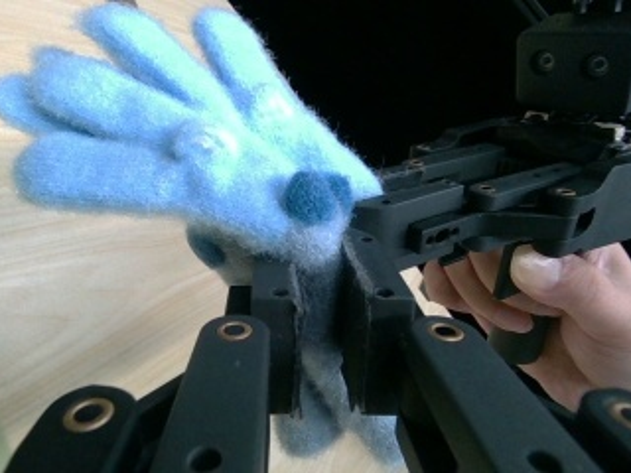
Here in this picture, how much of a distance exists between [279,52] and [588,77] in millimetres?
526

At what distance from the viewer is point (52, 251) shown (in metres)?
0.21

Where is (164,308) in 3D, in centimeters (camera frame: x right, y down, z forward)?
(-9.0, 4.3, 24.8)

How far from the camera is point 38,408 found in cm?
17.2

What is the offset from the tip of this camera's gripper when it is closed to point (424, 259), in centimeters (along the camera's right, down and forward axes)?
(3.5, 0.0, 2.5)

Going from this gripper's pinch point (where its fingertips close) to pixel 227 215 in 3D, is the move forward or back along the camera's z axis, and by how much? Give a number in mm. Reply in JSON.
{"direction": "back", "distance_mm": 28}

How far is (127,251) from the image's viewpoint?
0.817ft

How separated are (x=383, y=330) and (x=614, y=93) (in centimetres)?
15.0

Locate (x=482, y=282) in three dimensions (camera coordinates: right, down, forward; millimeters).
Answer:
(76, 21, 204)

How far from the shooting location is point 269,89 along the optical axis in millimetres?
102

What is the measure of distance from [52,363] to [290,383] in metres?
0.16

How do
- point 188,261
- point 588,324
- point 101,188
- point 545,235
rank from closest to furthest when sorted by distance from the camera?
1. point 101,188
2. point 545,235
3. point 588,324
4. point 188,261

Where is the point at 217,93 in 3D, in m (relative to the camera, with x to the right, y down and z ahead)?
(-0.023, -0.033, 0.097)

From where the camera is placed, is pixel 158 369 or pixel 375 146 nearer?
pixel 158 369

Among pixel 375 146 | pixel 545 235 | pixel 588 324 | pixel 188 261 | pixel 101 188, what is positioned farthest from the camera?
pixel 375 146

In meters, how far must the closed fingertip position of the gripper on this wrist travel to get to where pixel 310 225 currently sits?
0.03

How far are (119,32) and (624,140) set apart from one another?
0.17 metres

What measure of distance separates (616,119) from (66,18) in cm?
36.7

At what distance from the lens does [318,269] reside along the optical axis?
0.299 feet

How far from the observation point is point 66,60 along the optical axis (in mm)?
82

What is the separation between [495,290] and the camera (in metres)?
0.18

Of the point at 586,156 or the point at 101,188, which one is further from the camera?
the point at 586,156

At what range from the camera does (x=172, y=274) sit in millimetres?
265

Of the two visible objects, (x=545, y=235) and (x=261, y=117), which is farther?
(x=545, y=235)

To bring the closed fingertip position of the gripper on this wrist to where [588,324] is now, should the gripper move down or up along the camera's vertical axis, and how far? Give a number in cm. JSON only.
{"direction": "down", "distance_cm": 2.8}

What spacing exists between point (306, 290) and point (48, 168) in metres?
0.06

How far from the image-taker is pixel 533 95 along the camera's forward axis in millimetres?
189
